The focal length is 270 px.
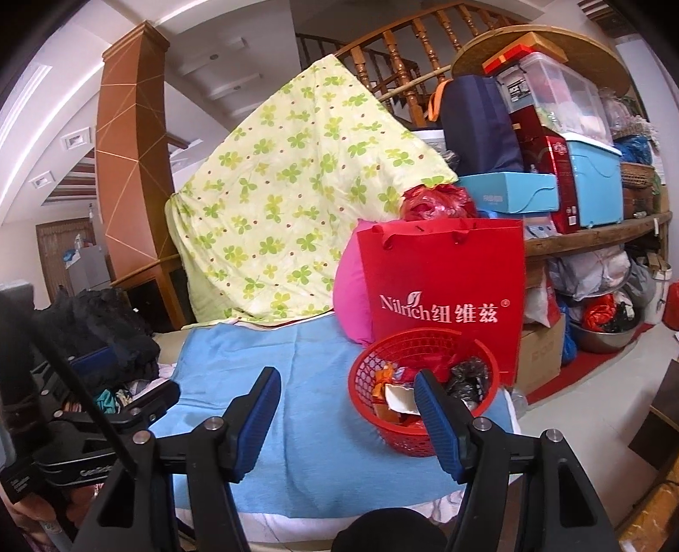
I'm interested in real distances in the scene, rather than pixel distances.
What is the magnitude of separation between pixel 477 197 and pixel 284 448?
82.1cm

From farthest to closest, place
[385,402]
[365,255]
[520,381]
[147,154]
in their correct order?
1. [147,154]
2. [520,381]
3. [365,255]
4. [385,402]

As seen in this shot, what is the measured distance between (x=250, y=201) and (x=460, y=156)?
103.6 centimetres

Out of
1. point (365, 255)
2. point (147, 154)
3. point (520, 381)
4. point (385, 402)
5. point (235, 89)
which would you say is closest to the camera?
point (385, 402)

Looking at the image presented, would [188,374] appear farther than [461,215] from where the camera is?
Yes

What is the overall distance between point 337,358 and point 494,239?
0.51 meters

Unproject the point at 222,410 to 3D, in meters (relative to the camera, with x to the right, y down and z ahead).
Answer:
(-0.319, 0.353, 0.588)

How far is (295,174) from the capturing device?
4.244ft

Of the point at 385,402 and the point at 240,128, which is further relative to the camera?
the point at 240,128

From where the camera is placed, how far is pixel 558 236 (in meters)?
0.57

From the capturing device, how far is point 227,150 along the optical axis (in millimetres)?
1280

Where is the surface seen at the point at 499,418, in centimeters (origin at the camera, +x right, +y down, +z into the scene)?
(31.2, 26.8, 38.5)

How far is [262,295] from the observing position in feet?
4.07

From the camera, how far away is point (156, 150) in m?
1.20

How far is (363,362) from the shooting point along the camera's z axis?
447 millimetres

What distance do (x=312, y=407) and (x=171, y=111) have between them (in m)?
3.67

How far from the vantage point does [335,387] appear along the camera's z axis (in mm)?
591

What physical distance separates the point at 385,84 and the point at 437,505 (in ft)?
10.64

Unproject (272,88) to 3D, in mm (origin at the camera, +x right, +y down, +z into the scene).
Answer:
(-967, -2753, 3037)

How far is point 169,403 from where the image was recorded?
5.45 inches

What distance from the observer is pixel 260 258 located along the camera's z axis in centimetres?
133.1

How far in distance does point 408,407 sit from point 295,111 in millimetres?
1475
